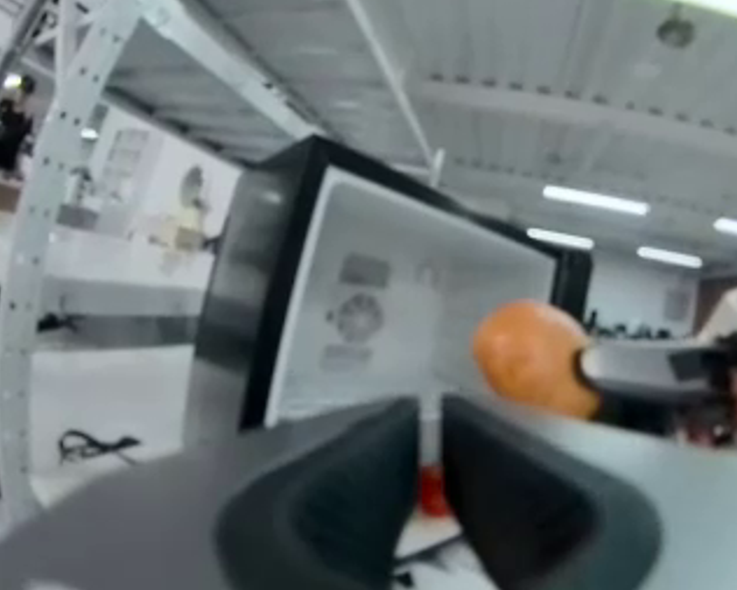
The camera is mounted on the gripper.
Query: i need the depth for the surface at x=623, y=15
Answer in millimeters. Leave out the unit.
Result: 1238
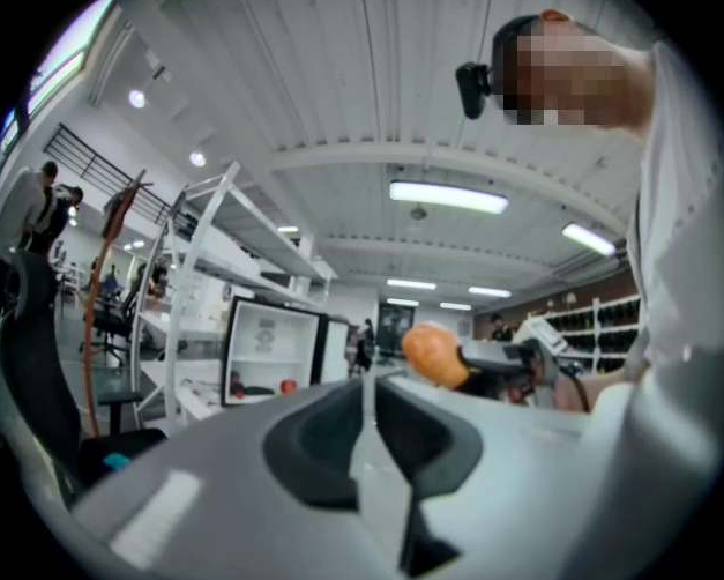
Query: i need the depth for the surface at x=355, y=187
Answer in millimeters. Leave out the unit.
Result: 2010
